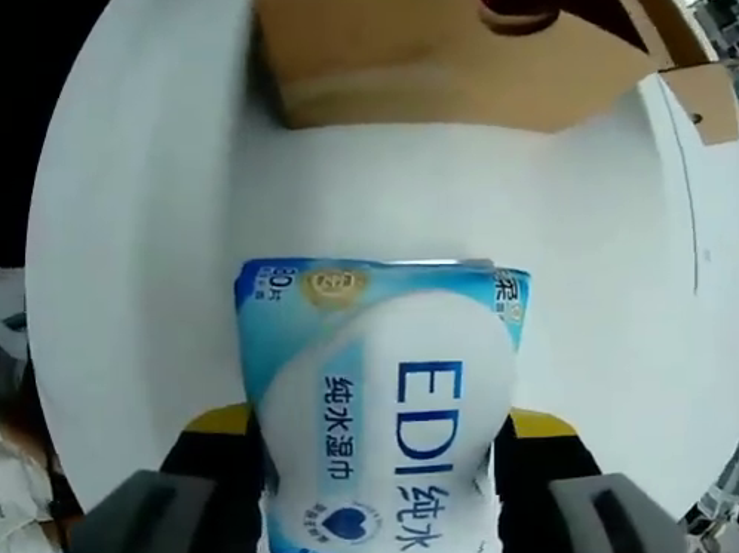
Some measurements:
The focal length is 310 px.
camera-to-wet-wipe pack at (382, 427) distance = 7.1cm.
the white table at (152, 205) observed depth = 13.4cm.
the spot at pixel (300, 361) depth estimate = 7.4cm.
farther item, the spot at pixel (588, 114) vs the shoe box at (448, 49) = The spot at pixel (588, 114).
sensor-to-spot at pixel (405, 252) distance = 14.7cm.
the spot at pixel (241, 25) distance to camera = 13.7cm.
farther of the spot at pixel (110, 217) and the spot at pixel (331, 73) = The spot at pixel (110, 217).
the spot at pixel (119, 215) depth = 13.2cm.
